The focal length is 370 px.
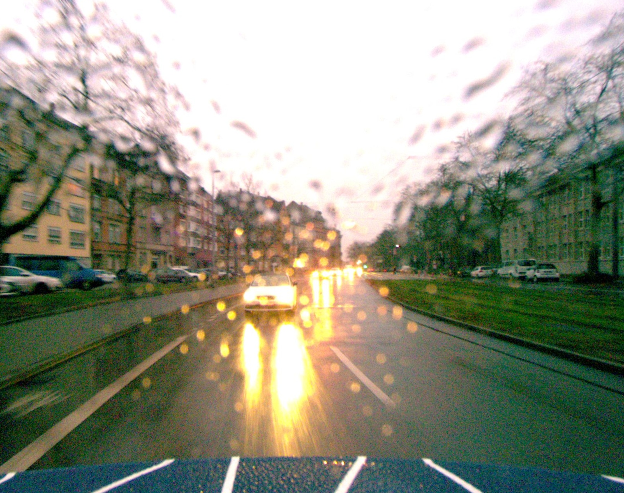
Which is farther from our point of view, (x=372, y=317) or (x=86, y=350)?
(x=372, y=317)

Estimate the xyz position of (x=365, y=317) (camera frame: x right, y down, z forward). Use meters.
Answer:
(1.51, 2.27, 12.24)

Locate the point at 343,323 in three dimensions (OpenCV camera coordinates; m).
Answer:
(0.80, 2.27, 11.26)

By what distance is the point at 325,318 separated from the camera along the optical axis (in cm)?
1222

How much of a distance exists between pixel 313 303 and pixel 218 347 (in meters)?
9.32

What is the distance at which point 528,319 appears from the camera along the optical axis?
10.7 m

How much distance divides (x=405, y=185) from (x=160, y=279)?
6256 centimetres

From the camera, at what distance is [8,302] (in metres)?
12.1

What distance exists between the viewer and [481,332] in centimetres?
902

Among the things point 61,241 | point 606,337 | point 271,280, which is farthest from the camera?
point 61,241

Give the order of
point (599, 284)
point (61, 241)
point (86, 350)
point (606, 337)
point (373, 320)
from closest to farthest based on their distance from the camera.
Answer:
point (86, 350), point (606, 337), point (373, 320), point (599, 284), point (61, 241)

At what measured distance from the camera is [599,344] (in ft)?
25.5

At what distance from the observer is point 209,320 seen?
39.9ft

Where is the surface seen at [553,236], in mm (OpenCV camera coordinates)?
(30678, -1067, 57537)

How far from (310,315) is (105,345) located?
688cm

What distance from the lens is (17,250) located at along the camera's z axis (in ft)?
87.8

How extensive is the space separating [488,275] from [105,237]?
45.3 m

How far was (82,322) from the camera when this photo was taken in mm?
9851

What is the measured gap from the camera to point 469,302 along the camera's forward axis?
49.5ft

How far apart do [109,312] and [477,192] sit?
1689 inches

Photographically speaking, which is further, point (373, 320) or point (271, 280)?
point (271, 280)

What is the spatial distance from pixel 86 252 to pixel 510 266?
42.6 meters

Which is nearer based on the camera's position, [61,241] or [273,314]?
[273,314]
